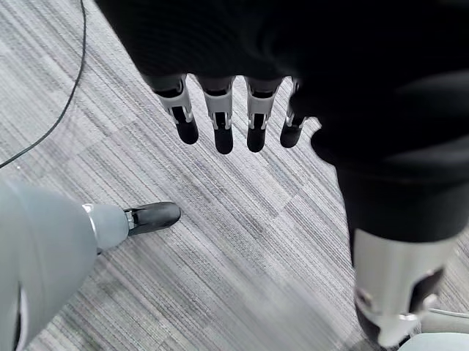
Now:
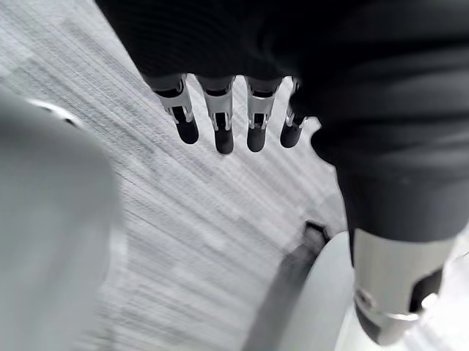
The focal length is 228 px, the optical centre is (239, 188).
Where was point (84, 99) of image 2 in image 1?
[164, 153]
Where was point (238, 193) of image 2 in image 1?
[288, 255]
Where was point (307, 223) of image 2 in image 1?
hidden
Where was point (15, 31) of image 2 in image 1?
[128, 103]
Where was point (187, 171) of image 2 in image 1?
[238, 224]
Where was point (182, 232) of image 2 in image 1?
[222, 287]
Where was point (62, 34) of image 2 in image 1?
[160, 106]
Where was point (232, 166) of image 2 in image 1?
[284, 225]
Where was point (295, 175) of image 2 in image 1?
hidden
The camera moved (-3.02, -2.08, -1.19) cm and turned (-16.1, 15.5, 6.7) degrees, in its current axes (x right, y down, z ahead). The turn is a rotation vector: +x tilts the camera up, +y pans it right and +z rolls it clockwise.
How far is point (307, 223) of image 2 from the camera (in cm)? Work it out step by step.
In image 1: hidden, so can't triangulate
Estimated depth ≈ 81.7 cm
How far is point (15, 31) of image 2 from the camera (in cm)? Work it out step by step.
In image 1: (128, 103)
Lens distortion: too large to triangulate
Estimated depth ≈ 41.6 cm
